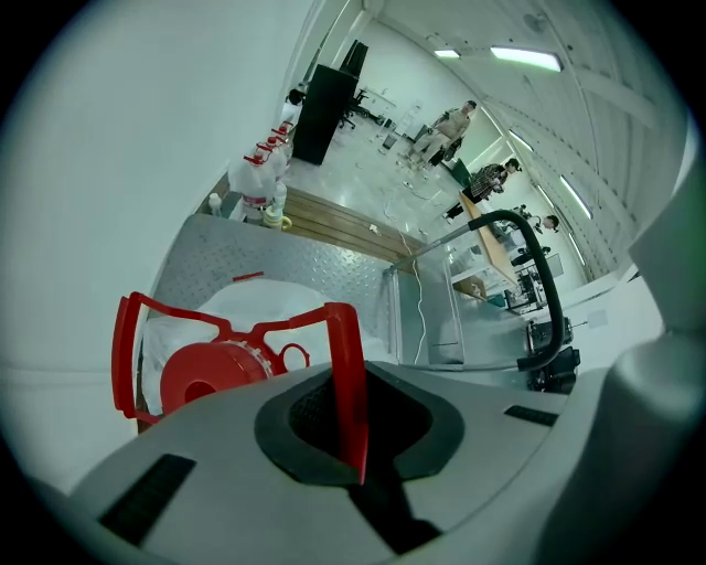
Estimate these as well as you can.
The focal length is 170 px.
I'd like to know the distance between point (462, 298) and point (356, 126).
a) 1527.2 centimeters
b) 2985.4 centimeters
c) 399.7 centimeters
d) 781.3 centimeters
c
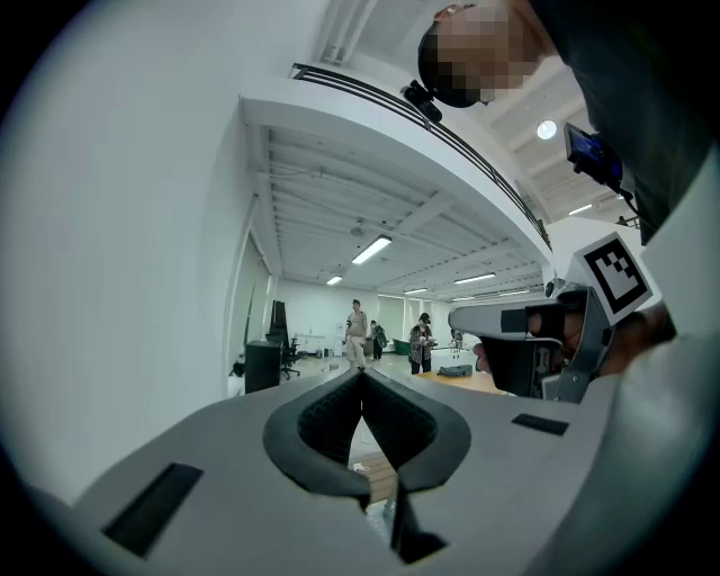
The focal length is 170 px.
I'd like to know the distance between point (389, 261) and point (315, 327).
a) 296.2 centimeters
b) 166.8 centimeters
a
